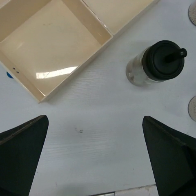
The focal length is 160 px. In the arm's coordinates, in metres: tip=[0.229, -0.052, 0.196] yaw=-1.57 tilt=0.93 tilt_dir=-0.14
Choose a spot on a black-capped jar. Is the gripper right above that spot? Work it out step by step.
Black-capped jar: pixel (156, 65)
Where the gripper would land: (82, 112)
Offset right in the picture ≈ 0.102 m
Offset up in the picture ≈ 0.074 m
Picture right, in the arm's axes = (cos(yaw), sin(yaw)) = (cos(-1.57), sin(-1.57)) = (0.001, -1.000)
Picture up, in the arm's axes = (-sin(yaw), cos(yaw)) = (1.000, 0.001)
Move = offset right × picture right + offset up × picture up = 0.102 × (0.001, -1.000) + 0.074 × (1.000, 0.001) = (0.074, -0.102) m
Goal = tip + move = (0.229, -0.052) + (0.074, -0.102) = (0.303, -0.154) m
Length of the move = √(0.074² + (-0.102)²) = 0.126 m
Lined up (within 0.02 m)? 0.126 ≥ 0.02, so no
